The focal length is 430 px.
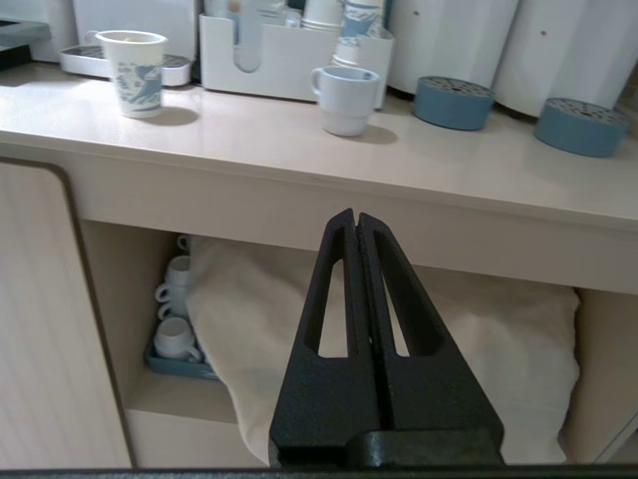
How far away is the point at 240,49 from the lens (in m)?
0.629

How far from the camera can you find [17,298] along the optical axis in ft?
1.933

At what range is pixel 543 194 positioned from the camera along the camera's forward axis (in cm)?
49.2

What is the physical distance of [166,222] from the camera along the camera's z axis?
52.0cm

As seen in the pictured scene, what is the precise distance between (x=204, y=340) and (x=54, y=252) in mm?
295

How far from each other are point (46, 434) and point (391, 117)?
2.691 ft

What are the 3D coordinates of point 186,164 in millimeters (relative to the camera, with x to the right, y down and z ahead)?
(-143, -81, 469)

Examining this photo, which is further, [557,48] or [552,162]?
[557,48]

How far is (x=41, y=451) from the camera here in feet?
2.672

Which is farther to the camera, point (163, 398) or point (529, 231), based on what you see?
point (163, 398)

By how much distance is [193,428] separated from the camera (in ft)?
2.491

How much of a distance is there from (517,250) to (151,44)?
19.01 inches

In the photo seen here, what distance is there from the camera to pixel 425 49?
0.702m

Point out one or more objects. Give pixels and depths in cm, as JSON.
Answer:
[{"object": "counter", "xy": [265, 144], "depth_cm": 51.7}]

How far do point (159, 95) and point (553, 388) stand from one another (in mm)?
786

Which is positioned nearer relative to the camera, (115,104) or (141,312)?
(115,104)

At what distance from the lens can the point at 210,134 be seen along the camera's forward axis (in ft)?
1.707

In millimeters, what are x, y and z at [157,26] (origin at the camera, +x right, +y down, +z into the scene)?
(-254, -335, 681)
